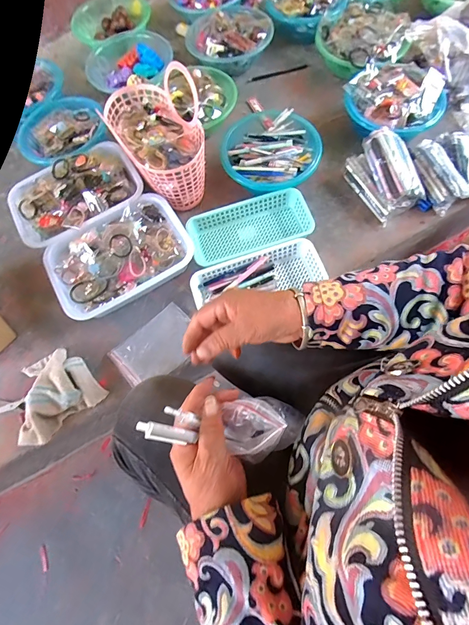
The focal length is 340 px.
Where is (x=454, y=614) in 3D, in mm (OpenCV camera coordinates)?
(71, 97, 109)

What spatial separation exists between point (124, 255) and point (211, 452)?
508 mm

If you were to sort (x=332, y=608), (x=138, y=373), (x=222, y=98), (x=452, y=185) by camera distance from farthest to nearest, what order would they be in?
(x=222, y=98) → (x=452, y=185) → (x=138, y=373) → (x=332, y=608)

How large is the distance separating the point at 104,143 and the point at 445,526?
95.9cm

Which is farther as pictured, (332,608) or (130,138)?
(130,138)

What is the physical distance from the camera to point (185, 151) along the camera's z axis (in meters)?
0.709

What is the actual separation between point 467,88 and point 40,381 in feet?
3.964

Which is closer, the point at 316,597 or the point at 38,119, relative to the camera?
the point at 316,597

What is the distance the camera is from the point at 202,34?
38.10 inches

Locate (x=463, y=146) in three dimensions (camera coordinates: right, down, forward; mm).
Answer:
(518, -375, 768)

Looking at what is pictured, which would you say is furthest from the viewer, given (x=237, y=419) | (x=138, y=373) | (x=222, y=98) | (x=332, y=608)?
(x=222, y=98)

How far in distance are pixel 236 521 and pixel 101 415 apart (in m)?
0.492

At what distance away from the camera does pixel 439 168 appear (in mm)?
748

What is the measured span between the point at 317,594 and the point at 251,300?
0.220 meters

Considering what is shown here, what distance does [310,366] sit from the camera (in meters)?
0.423

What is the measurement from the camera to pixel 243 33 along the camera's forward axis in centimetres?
97.0

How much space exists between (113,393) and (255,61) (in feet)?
3.234

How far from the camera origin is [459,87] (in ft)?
2.818

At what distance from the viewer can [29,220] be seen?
30.11 inches

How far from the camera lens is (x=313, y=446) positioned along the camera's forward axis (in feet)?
1.055

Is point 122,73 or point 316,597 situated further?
point 122,73

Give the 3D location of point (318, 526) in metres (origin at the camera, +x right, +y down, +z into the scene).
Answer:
(0.055, 0.140, 0.221)

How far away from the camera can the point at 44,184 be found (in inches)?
30.54
